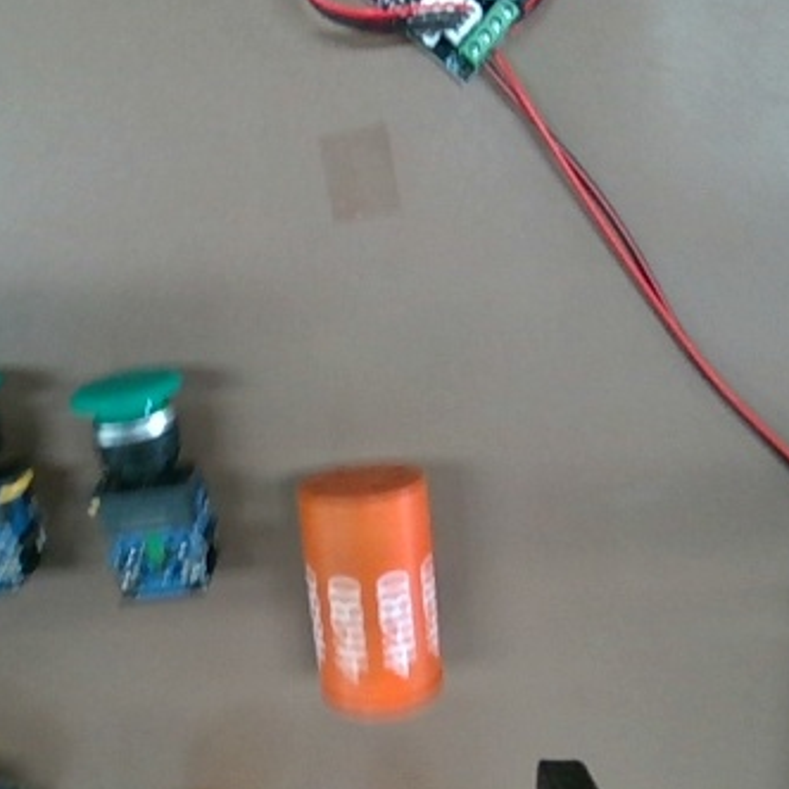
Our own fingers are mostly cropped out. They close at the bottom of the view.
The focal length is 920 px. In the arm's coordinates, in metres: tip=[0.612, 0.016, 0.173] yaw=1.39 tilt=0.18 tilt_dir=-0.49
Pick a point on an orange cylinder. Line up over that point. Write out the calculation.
Orange cylinder: pixel (364, 516)
Where the gripper would land: (321, 508)
Error right in the image ≈ 0.014 m
Error up in the image ≈ -0.001 m
Image right, in the arm's axes = (cos(yaw), sin(yaw)) = (cos(1.39), sin(1.39)) = (0.180, 0.984)
Image up, in the arm's axes = (-sin(yaw), cos(yaw)) = (-0.984, 0.180)
Move = error right · image right + error up · image up = 0.014 · (0.180, 0.984) + (-0.001) · (-0.984, 0.180) = (0.004, 0.014) m
Target = tip + move = (0.612, 0.016) + (0.004, 0.014) = (0.616, 0.030) m
Distance to move = √(0.004² + 0.014²) = 0.015 m
Lined up already (within 0.02 m)? 0.015 < 0.02, so yes
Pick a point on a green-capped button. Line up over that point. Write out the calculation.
Green-capped button: pixel (122, 398)
Where the gripper would land: (321, 508)
Error right in the image ≈ -0.067 m
Error up in the image ≈ 0.037 m
Image right, in the arm's axes = (cos(yaw), sin(yaw)) = (cos(1.39), sin(1.39)) = (0.180, 0.984)
Image up, in the arm's axes = (-sin(yaw), cos(yaw)) = (-0.984, 0.180)
Move = error right · image right + error up · image up = -0.067 · (0.180, 0.984) + 0.037 · (-0.984, 0.180) = (-0.048, -0.059) m
Target = tip + move = (0.612, 0.016) + (-0.048, -0.059) = (0.564, -0.043) m
Distance to move = √((-0.048)² + (-0.059)²) = 0.076 m
Lined up already (within 0.02 m)? 0.076 ≥ 0.02, so no
